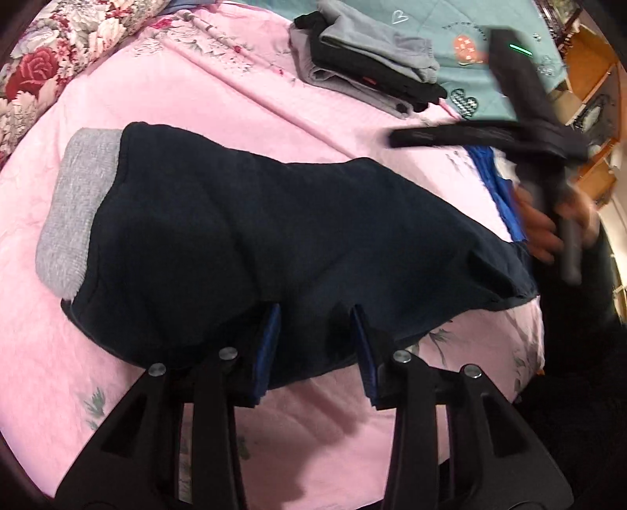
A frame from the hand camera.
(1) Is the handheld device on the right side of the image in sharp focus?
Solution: No, the handheld device on the right appears blurred.
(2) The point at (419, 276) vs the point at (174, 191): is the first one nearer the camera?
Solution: no
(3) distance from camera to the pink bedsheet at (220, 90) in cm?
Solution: 21.5 centimeters
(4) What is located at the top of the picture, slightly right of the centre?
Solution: A stack of folded clothes
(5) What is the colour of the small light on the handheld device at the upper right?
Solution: The small light is green.
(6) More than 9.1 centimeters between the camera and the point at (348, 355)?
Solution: yes
